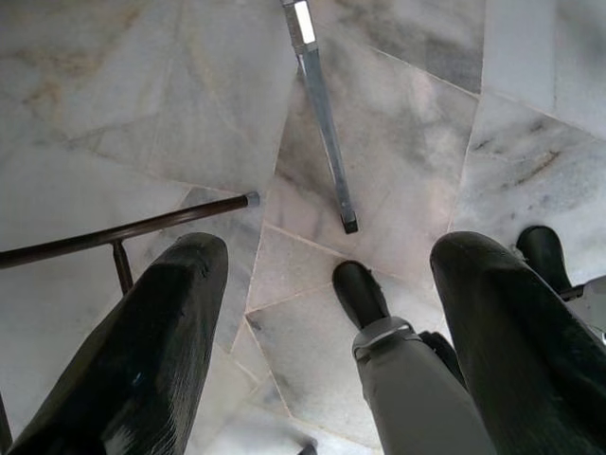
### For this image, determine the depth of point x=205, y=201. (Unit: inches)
26.8 inches

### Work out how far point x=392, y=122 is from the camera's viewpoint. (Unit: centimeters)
65.3 centimeters

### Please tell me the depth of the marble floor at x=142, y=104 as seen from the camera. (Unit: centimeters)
68.2 centimeters

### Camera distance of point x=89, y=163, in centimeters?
69.6 centimeters

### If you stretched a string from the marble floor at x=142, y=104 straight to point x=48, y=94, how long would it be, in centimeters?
17.7 centimeters

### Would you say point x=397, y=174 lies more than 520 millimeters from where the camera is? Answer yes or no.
yes

